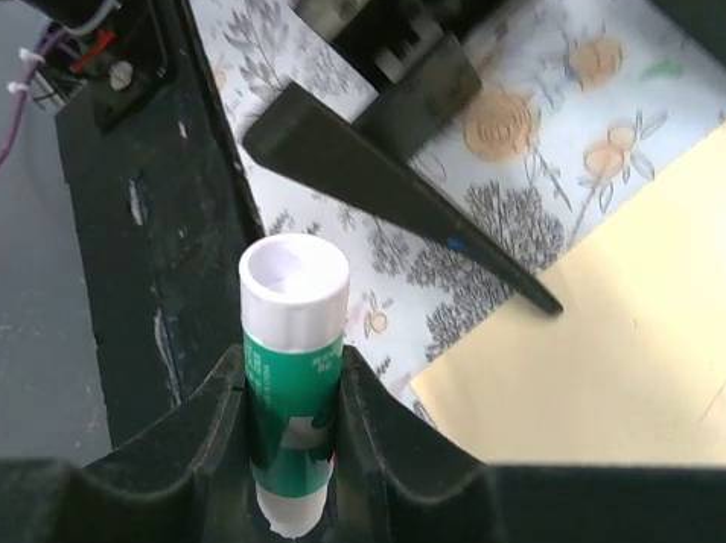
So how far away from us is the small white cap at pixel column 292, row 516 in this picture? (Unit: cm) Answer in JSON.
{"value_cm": 14.1}

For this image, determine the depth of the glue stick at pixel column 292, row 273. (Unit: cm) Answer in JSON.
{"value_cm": 10.7}

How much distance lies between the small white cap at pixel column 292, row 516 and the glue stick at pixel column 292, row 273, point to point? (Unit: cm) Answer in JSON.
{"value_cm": 6.7}

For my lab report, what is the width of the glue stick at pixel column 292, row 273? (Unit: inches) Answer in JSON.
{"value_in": 0.7}

